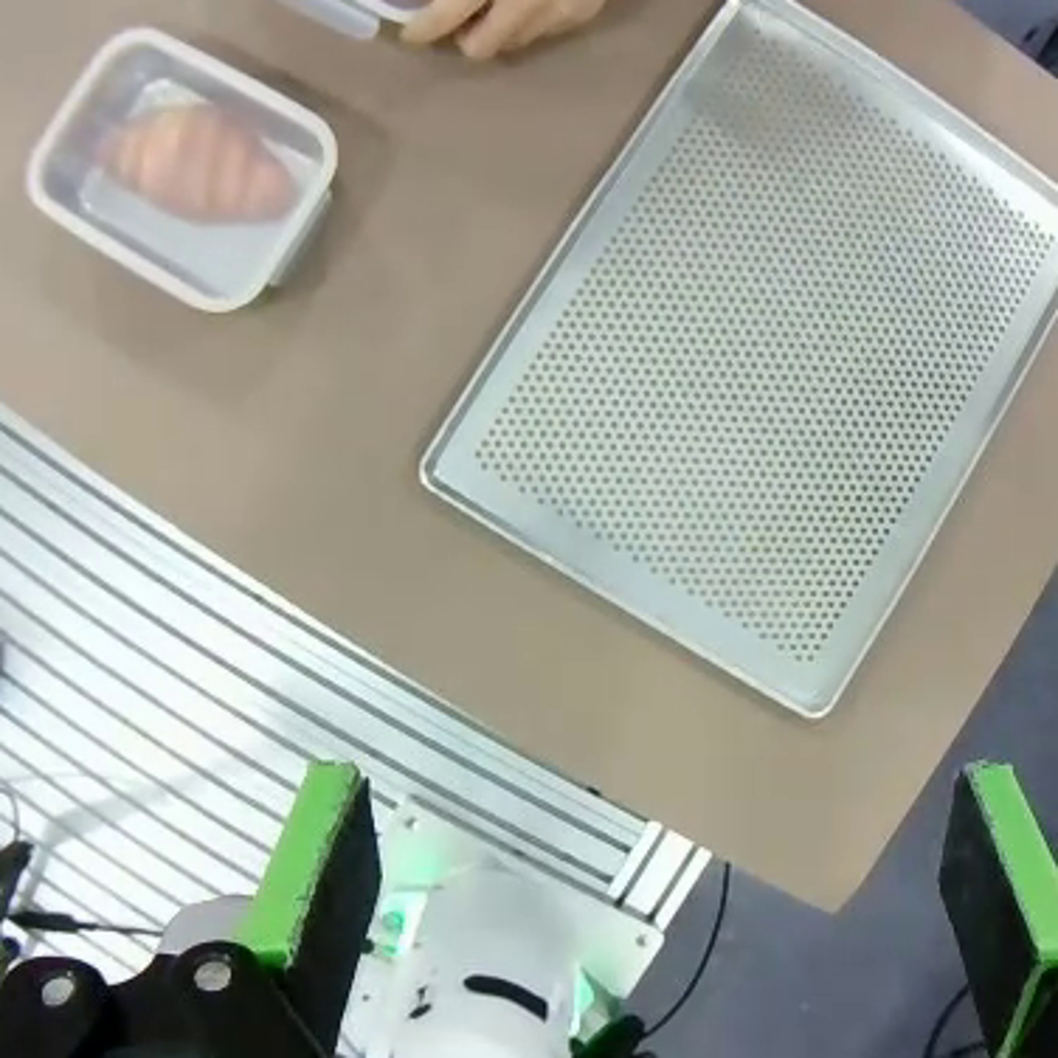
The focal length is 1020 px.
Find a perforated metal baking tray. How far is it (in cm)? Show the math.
Pixel: (738, 400)
Edges: (575, 223), (972, 469)
Apparent span = √((972 − 575)² + (469 − 223)²) = 467 px
Real span ≈ 30.7 cm
Distance = focal length × real span / apparent span = 1020 × 30.7 / 467 = 67.1 cm
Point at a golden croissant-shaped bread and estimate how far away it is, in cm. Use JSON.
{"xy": [187, 158], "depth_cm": 56.1}
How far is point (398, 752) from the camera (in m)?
0.766
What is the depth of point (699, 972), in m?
1.601
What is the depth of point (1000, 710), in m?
1.640
